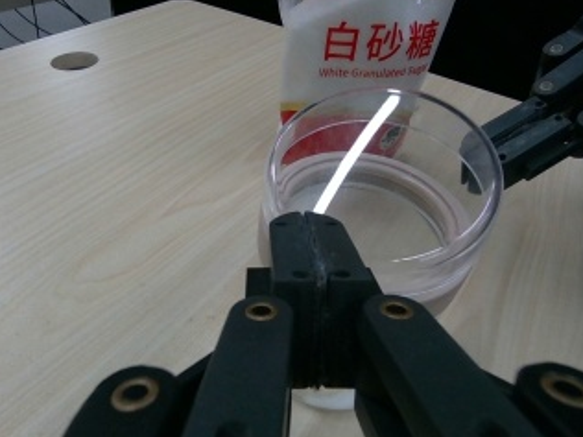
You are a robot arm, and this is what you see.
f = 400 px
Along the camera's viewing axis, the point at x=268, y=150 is 34.2 centimetres out.
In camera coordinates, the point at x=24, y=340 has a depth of 19.8 centimetres.
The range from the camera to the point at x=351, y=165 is 17.4 centimetres.
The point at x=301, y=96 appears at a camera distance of 25.8 centimetres.
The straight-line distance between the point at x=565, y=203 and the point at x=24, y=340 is 38.5 centimetres.
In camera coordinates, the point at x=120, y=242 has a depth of 25.1 centimetres.
